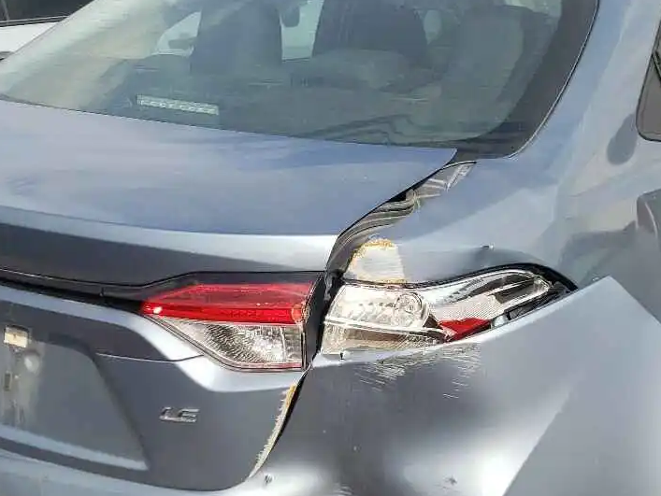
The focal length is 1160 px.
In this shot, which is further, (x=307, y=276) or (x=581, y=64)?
(x=581, y=64)

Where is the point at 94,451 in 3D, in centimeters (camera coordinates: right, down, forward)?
(-39, 34, 197)

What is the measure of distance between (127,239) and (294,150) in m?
0.44

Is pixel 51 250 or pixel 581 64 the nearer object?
pixel 51 250

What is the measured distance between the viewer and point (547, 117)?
2204mm

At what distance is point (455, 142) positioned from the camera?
7.17ft

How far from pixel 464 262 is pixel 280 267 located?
0.97ft

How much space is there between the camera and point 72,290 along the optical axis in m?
1.94

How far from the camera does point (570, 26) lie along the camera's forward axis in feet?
7.98

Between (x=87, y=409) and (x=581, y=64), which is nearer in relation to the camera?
(x=87, y=409)

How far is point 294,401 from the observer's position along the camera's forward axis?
72.4 inches

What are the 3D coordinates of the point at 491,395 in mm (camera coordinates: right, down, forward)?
(256, 235, 1822)

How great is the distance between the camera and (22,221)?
1.95 m

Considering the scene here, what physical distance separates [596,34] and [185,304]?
1.10 metres

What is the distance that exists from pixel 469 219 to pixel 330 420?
1.31ft

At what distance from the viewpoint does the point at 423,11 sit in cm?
262

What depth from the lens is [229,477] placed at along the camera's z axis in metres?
1.87

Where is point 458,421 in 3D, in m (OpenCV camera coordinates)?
(0.20, 0.27, 1.82)

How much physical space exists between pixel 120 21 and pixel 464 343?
1.63 m

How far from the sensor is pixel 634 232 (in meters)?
2.16

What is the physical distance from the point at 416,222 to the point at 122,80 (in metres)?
1.09
